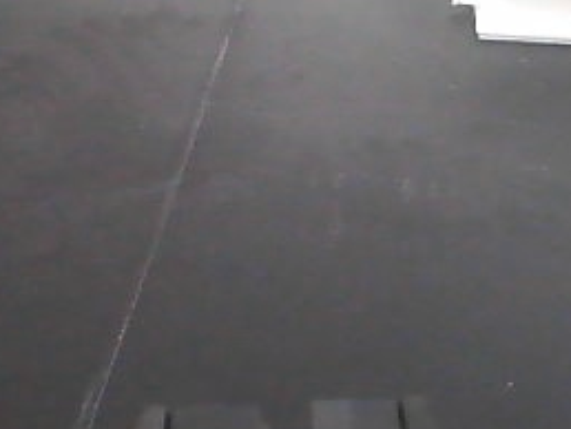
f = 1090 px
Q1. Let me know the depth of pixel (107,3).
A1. 62.8 cm

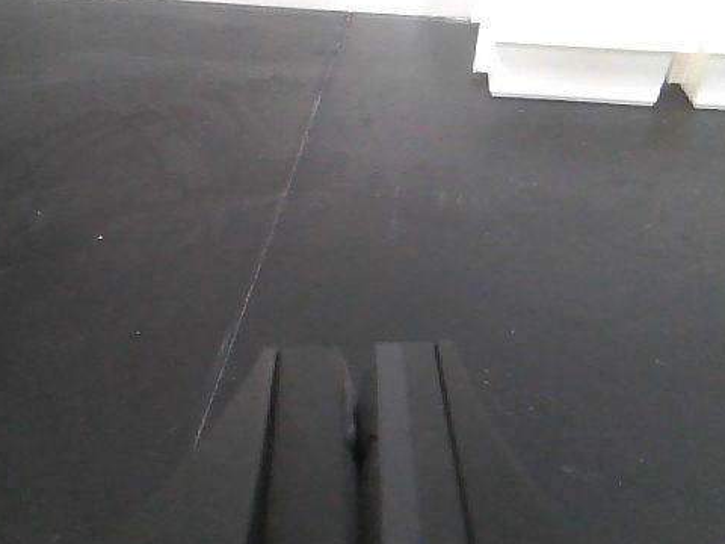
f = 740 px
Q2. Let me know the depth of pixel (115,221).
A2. 42.9 cm

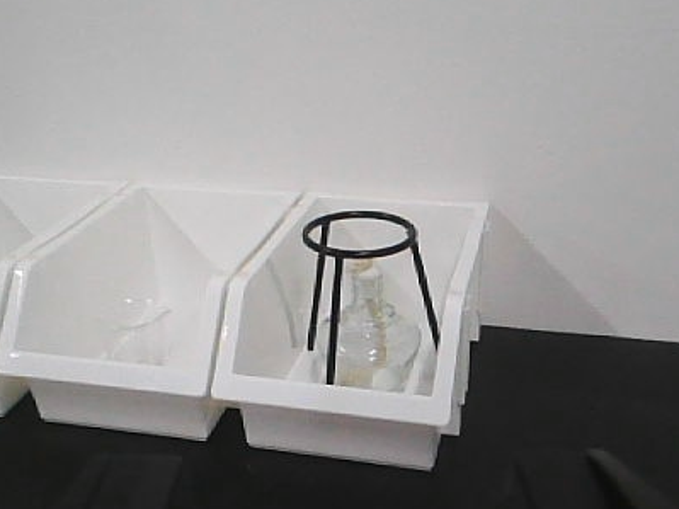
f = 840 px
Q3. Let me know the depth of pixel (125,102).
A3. 73.1 cm

